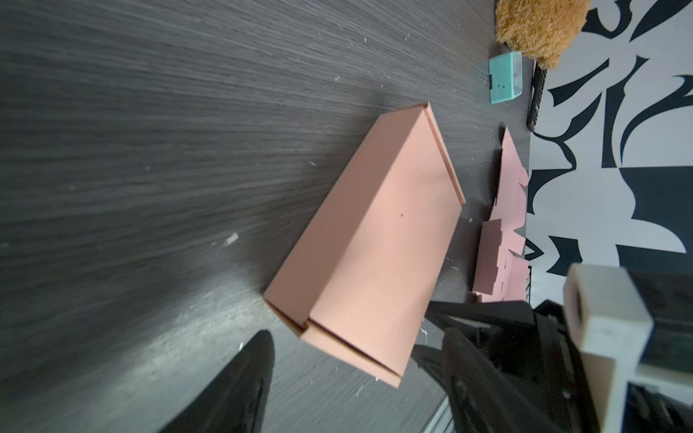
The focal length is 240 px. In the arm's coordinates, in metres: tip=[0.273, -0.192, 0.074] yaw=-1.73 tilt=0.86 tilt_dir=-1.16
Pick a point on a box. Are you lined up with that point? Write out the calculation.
Box: pixel (374, 240)
Spot straight below the gripper: (318, 324)
Offset right in the picture ≈ 0.040 m
Offset up in the picture ≈ 0.031 m
Picture right, in the arm's axes = (cos(yaw), sin(yaw)) = (cos(-1.73), sin(-1.73)) = (-0.159, -0.987)
Picture up, in the arm's axes = (-sin(yaw), cos(yaw)) = (0.987, -0.159)
Move = offset right * picture right + offset up * picture up = 0.040 * (-0.159, -0.987) + 0.031 * (0.987, -0.159) = (0.024, -0.044) m
New position = tip + move = (0.273, -0.192) + (0.024, -0.044) = (0.297, -0.236) m
Length of the move = sqrt(0.024^2 + (-0.044)^2) = 0.050 m
Lined up (within 0.02 m)? 0.050 >= 0.02, so no
